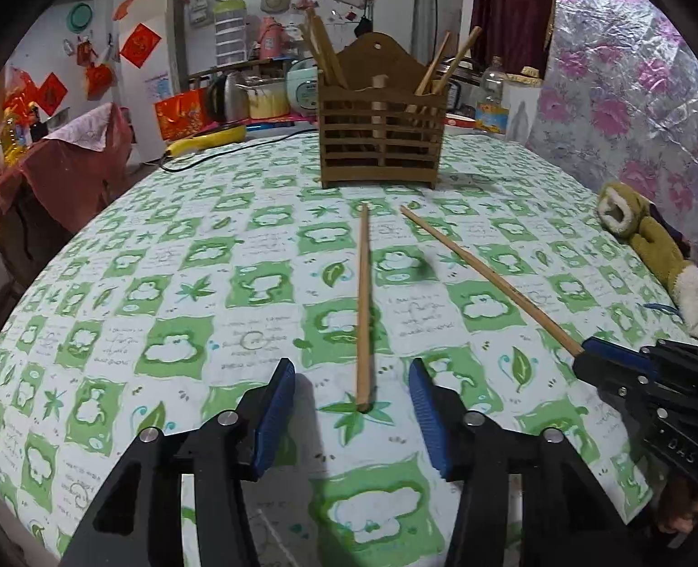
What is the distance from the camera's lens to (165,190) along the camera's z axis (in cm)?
33.8

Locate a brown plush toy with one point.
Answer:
[646,239]

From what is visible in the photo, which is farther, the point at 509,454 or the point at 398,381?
the point at 398,381

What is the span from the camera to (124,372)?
111mm

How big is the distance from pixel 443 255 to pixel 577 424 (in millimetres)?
152

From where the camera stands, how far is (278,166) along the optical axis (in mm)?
371

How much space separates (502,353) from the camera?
5.25 inches

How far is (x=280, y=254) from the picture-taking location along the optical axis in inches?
7.88

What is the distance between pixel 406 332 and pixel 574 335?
4.73 inches

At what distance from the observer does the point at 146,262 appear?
193 mm

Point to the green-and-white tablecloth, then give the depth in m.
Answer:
(169, 349), 0.128 m

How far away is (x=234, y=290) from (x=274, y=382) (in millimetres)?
90

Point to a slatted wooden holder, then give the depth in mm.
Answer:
(380,136), 278 mm

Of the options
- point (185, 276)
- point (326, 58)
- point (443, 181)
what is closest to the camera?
point (185, 276)

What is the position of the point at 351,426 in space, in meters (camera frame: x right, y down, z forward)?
(0.001, 0.059, 0.104)

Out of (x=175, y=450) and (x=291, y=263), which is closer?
(x=175, y=450)

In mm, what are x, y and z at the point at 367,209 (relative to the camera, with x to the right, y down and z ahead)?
(17, -70, 257)

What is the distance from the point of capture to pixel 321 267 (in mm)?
189

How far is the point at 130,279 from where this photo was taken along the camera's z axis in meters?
0.17

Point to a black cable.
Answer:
(208,158)

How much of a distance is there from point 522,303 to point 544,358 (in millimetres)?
46
